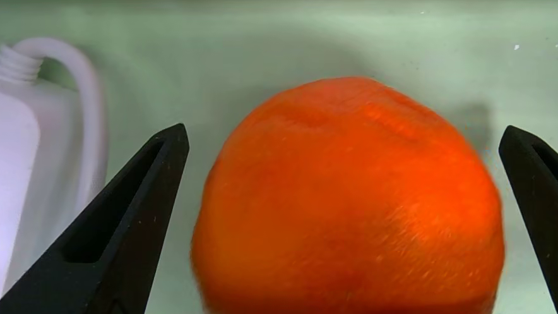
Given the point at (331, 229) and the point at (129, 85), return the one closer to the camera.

the point at (331, 229)

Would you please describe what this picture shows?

A round, bright orange object that looks like a fruit sits on a pale green surface between two dark gripper fingers, with a whitish container and a curved tube at the left.

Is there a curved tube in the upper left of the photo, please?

Yes, there is.

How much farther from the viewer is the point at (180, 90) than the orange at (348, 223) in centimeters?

around 7 centimetres

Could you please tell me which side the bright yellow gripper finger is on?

The gripper fingers are actually black rather than yellow, and there is one on each side.

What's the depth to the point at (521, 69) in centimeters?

around 14 centimetres

